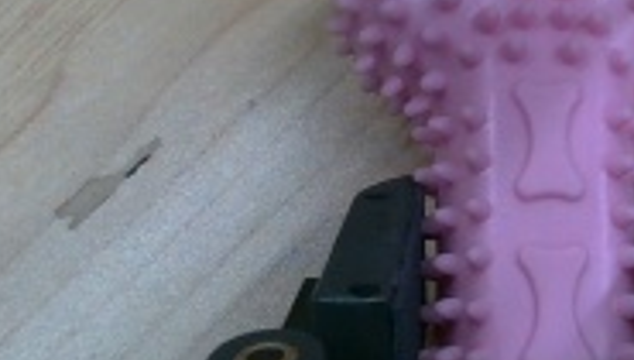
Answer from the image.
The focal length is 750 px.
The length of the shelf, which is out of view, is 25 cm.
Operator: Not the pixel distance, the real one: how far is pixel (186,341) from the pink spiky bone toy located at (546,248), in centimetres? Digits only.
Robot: 6.4
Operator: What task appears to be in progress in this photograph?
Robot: A gripper appears to be positioned to grasp or handle a toy.
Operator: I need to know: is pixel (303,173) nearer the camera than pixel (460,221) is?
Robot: Nope
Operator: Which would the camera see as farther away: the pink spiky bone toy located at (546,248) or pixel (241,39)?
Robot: pixel (241,39)
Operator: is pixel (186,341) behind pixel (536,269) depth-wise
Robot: Yep
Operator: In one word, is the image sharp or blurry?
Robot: Blurry
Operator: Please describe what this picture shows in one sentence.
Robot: The picture shows a pink, knobbly toy with raised bone-shaped designs beside a black gripper part, above a light wooden surface with a small chipped area.
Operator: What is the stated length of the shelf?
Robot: The stated length of the shelf is 25 cm.
